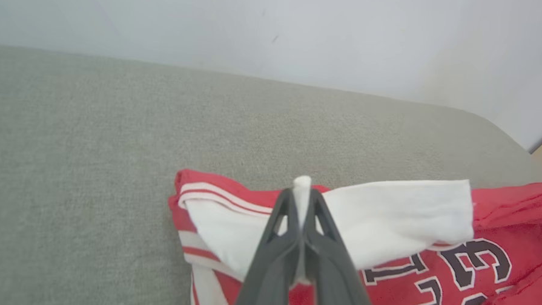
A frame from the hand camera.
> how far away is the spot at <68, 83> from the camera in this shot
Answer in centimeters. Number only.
26.4
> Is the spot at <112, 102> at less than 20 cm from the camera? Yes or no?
no
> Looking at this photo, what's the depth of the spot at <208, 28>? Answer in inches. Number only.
19.7
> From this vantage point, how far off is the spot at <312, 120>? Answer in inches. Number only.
13.9
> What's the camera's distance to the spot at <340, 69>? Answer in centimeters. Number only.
62.3
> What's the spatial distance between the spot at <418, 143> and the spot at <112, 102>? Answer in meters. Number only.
0.383
